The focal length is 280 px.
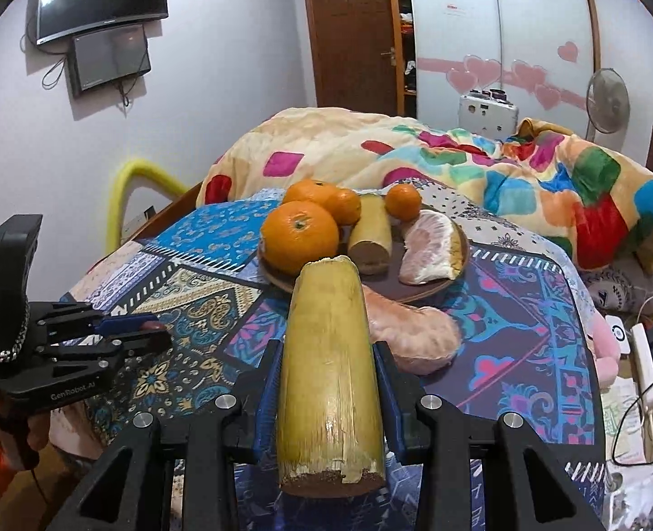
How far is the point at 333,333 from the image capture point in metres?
0.104

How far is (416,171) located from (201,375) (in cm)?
45.4

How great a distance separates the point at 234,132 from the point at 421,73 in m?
1.371

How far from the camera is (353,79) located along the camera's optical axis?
224.6 cm

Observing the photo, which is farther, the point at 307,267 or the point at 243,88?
the point at 243,88

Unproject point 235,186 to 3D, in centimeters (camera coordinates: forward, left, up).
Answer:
(69.9, 24.2, 21.2)

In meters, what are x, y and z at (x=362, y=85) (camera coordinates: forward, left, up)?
(2.255, -0.339, 1.716)

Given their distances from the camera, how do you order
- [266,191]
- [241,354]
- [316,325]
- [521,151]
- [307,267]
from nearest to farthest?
[316,325] → [307,267] → [241,354] → [266,191] → [521,151]

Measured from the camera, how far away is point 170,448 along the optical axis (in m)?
0.058

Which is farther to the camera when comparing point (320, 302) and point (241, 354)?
point (241, 354)

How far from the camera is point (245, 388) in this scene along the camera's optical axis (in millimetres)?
84

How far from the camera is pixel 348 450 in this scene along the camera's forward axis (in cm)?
6.9

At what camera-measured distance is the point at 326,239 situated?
0.700 feet

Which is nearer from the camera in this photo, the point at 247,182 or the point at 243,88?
the point at 247,182

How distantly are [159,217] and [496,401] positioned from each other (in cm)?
76.6

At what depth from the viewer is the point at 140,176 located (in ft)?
3.536

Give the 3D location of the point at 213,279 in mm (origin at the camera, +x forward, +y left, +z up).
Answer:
(258, 110, -13)

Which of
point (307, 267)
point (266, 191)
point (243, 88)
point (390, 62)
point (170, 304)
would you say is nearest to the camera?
point (307, 267)

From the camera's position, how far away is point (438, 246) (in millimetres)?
212

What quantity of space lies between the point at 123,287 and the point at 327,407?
301mm

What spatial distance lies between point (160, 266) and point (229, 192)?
1.525 ft

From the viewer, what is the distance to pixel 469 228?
28.0 cm

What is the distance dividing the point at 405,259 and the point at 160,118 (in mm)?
1481
